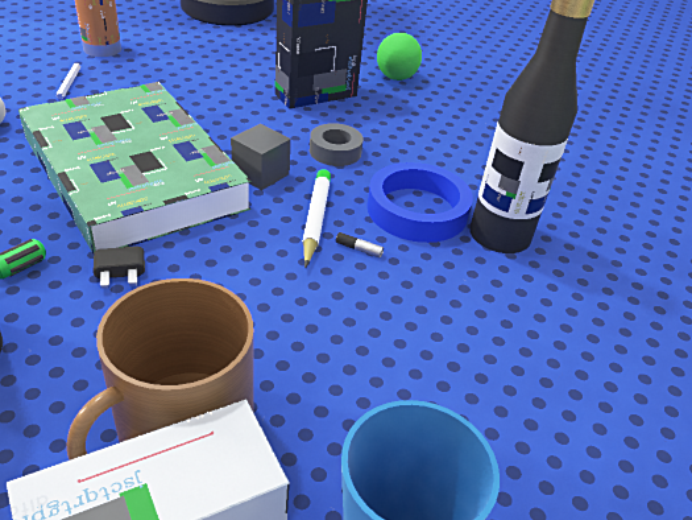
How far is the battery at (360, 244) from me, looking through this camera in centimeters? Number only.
60.5

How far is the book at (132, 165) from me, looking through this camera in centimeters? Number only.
62.5

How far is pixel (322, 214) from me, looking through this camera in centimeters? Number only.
63.1

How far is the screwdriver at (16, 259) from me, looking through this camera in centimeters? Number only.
53.8

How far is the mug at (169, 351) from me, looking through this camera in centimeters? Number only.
46.2

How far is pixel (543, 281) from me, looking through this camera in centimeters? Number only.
60.3

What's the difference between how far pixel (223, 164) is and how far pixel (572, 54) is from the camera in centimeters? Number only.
11.8

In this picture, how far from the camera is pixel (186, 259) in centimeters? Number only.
58.2

